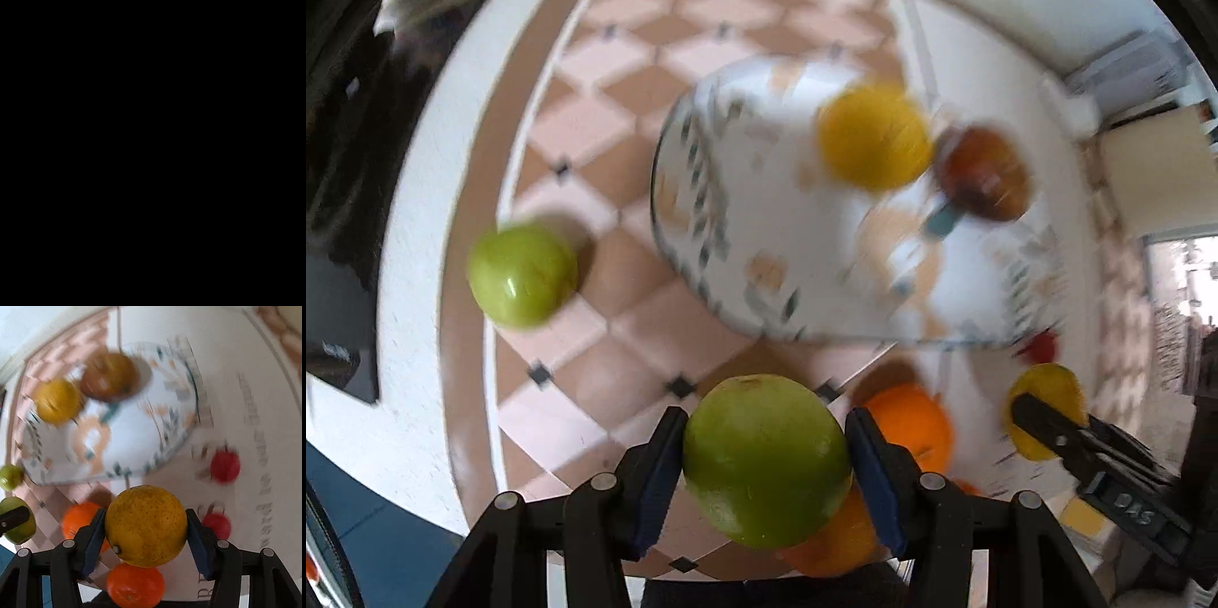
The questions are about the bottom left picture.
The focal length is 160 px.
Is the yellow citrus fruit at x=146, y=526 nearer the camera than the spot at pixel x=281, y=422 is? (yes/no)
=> Yes
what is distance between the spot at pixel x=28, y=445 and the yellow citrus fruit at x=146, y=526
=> About 9.8 inches
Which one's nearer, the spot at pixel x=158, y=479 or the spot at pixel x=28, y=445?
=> The spot at pixel x=158, y=479
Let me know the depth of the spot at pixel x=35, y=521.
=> About 6.1 inches
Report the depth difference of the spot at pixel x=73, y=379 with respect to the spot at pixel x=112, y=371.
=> About 3.9 inches
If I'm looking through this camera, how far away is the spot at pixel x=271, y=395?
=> About 5.4 inches
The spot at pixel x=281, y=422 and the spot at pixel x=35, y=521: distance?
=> About 12.3 inches
